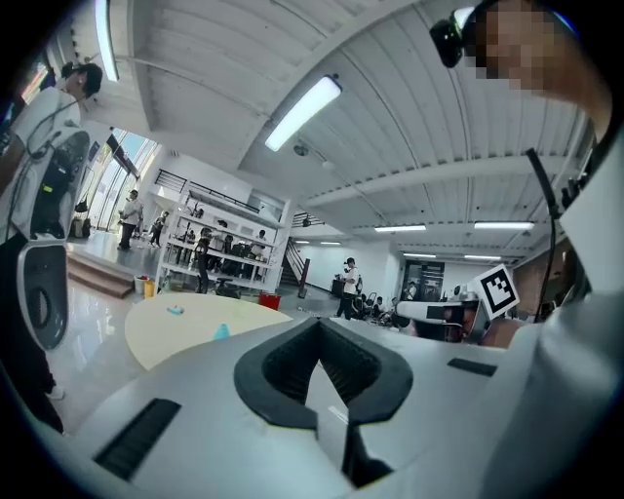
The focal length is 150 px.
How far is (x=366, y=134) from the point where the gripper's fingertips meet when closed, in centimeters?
215.1

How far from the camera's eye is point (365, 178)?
2419mm

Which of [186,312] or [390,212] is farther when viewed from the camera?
[390,212]

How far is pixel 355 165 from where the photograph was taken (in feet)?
7.06

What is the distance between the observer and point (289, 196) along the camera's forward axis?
339.1cm

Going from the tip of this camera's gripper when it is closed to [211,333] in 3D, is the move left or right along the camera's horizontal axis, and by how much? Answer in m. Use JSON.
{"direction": "left", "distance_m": 0.502}

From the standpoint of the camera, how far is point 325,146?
1920 millimetres

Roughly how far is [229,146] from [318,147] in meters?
1.66

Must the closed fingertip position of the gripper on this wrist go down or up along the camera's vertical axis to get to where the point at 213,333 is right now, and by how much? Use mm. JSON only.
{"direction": "down", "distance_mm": 358}

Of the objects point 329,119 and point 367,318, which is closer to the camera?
point 329,119

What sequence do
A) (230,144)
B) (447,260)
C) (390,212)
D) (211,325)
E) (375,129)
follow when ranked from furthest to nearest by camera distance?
(447,260) → (390,212) → (230,144) → (375,129) → (211,325)

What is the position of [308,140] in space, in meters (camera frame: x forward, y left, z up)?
(1.865, 0.094, 1.567)

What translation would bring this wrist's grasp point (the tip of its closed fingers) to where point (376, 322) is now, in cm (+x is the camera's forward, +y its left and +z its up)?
(381.9, -183.4, -215.9)

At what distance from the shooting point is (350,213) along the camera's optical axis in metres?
4.03

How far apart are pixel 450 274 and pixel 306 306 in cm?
583.5

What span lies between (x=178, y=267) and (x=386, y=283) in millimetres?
5715

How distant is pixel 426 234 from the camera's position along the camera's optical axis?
3887 millimetres

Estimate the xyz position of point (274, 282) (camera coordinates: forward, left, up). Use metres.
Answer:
(2.981, 0.850, -0.717)

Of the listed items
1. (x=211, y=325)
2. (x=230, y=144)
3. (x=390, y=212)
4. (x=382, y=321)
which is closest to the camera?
(x=211, y=325)

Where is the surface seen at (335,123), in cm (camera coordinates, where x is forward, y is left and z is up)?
(147.7, -25.6, 153.5)

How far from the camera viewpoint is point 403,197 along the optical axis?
2589mm

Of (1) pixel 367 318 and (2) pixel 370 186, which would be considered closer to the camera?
(2) pixel 370 186

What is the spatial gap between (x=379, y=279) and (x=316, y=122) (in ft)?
16.21

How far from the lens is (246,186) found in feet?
25.03

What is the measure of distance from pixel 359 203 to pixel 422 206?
140.3 centimetres

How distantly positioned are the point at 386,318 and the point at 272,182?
16.159ft

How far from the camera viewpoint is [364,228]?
4.66 meters
